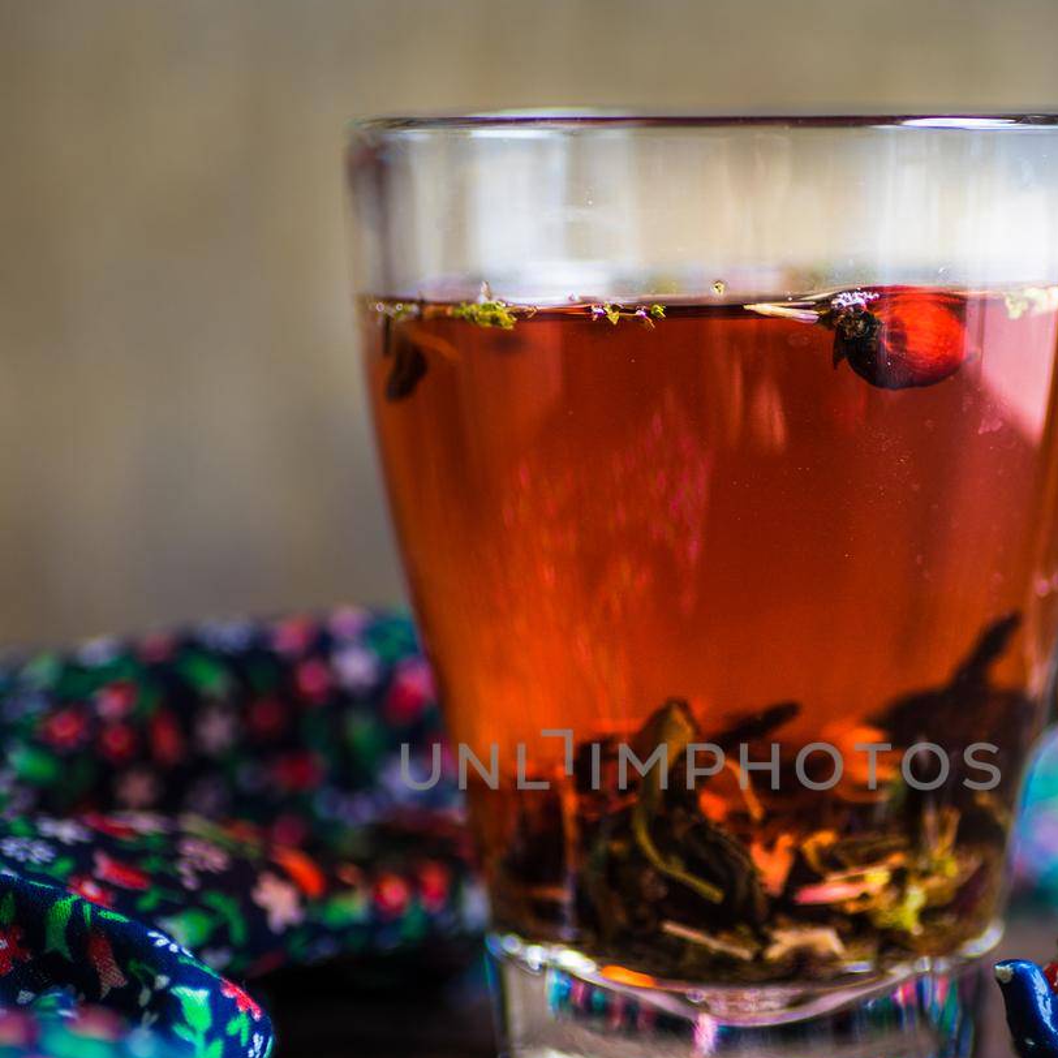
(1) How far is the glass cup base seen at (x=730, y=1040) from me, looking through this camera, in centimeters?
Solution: 41.9
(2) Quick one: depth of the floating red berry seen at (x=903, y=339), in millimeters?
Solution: 401
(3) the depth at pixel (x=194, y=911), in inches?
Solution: 16.9
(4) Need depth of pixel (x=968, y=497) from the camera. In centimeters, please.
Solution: 41.1
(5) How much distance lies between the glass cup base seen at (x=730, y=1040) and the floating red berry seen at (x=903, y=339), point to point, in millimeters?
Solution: 81
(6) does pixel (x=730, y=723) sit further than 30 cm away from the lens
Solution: Yes
